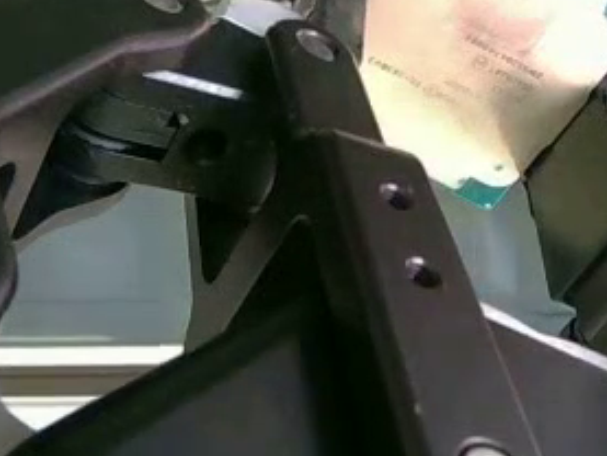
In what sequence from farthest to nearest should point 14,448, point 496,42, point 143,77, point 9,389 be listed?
point 9,389, point 496,42, point 143,77, point 14,448

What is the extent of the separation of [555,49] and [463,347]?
7.9 centimetres

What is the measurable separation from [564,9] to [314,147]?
65 millimetres

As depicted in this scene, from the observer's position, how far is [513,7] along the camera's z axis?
134mm

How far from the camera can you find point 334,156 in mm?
88

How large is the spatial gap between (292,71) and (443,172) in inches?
2.25

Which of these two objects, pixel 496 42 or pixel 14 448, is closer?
pixel 14 448

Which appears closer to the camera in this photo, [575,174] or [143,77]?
[143,77]

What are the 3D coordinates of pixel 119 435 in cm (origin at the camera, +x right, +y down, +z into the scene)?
(-1.3, 1.4, 6.4)

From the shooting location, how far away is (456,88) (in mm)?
143

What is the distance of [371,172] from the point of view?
88 millimetres

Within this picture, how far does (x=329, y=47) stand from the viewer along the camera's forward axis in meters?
0.109

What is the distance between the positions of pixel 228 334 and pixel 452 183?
0.280ft

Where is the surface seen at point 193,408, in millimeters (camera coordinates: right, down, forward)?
(-8, 13, 68)

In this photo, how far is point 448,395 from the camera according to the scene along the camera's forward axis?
0.069 m

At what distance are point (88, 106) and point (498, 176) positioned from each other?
78 mm

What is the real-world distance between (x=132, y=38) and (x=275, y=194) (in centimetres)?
2.3

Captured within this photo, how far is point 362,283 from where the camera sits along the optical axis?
0.076m

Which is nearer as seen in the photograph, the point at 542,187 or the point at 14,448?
the point at 14,448

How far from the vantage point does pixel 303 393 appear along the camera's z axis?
72mm

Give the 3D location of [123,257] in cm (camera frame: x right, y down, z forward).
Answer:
(-5.4, 0.8, 27.5)

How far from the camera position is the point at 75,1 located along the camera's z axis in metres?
0.095

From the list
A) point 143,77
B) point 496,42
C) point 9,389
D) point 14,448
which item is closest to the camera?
point 14,448
